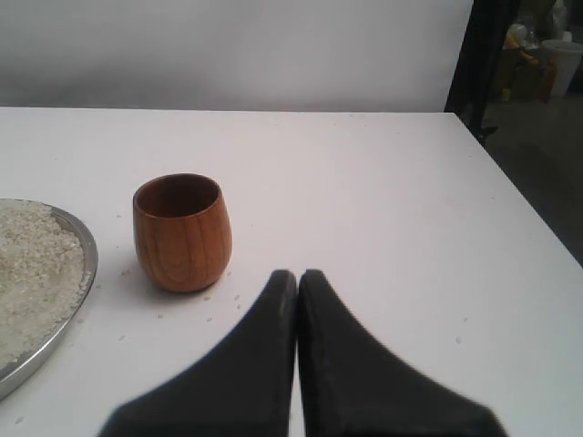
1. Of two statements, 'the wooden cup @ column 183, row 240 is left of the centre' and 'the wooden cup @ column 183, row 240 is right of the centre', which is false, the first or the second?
The second.
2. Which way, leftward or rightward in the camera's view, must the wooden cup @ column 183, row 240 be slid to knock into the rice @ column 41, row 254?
Leftward.
